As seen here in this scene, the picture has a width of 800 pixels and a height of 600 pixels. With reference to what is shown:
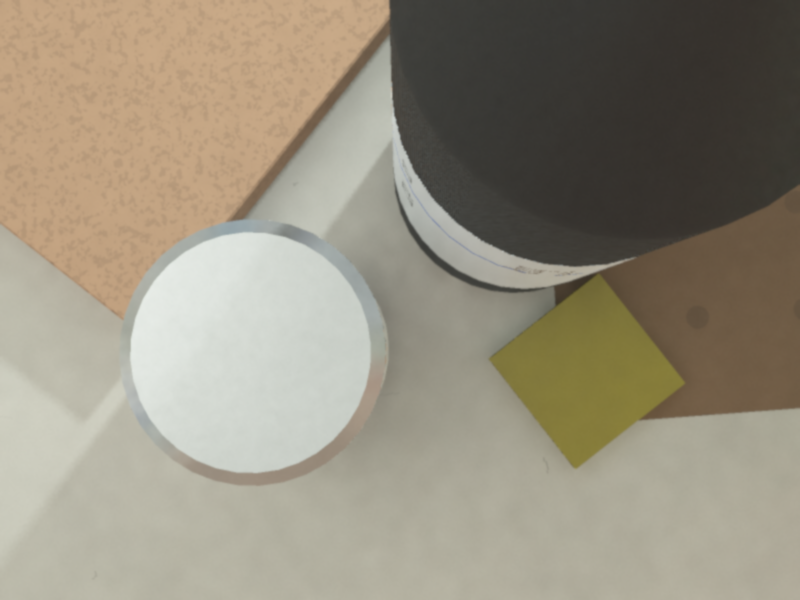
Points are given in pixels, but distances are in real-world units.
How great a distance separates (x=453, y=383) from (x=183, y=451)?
13.6cm

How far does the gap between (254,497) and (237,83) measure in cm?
14.9

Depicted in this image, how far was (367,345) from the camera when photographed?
1.082 feet

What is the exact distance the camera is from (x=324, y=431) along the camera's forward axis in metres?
0.329

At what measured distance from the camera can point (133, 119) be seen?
420mm

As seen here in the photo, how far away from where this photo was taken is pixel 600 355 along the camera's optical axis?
17.04 inches

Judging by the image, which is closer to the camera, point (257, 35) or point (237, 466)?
point (237, 466)

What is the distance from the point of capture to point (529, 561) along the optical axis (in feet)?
1.434

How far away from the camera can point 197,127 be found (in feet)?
1.378

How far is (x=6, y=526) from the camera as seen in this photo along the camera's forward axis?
43.7cm

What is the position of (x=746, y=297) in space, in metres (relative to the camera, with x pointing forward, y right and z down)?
(0.440, 0.127, -0.001)

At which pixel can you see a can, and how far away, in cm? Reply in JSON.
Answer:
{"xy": [253, 352], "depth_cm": 33.0}

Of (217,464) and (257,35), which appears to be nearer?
(217,464)

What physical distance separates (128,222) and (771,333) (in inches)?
9.24

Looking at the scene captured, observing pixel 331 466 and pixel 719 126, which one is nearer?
pixel 719 126

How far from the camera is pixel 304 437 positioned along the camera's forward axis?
1.079 ft

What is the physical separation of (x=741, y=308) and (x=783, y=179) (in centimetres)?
24.6

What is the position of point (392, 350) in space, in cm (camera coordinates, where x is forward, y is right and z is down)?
(44.0, -0.3, 1.8)
